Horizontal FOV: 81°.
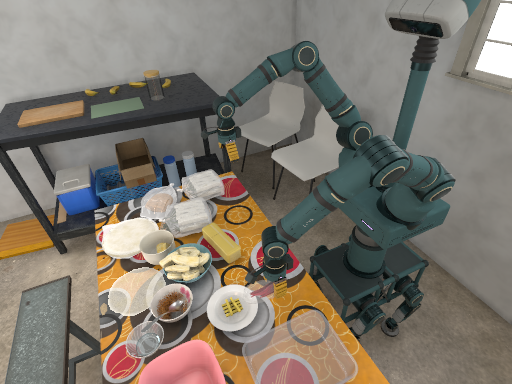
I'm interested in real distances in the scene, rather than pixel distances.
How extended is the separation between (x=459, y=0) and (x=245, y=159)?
2582 mm

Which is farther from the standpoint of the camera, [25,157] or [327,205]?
[25,157]

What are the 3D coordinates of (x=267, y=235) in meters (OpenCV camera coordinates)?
(0.031, 0.116, 0.799)

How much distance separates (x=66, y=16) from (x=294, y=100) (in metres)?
1.80

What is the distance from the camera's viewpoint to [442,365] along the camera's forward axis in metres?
1.54

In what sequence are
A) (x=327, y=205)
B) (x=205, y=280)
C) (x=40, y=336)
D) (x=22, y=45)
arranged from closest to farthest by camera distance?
(x=327, y=205), (x=205, y=280), (x=40, y=336), (x=22, y=45)

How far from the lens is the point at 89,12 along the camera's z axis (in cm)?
207.2

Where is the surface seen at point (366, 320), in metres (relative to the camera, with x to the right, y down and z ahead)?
(0.502, 0.584, 1.363)

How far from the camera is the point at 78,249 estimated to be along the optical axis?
2.29 m

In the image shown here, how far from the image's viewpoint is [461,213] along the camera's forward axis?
1770 millimetres

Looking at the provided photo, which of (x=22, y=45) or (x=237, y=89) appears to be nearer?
(x=237, y=89)

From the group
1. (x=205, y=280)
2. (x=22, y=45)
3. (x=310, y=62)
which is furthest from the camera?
(x=22, y=45)

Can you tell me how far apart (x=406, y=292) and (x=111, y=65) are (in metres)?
2.48

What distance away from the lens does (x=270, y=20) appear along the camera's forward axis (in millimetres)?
2617

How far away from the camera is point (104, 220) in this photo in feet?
4.66

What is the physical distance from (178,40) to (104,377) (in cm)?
232.9

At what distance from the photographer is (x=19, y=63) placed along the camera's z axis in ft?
6.77

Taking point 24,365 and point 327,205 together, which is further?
point 24,365

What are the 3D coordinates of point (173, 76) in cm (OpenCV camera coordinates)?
(-68.5, -95.8, 248.9)

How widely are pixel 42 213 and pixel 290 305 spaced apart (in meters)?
1.86

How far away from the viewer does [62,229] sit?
2140mm

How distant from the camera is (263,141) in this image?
8.460 ft

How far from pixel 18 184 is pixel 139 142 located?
900 millimetres
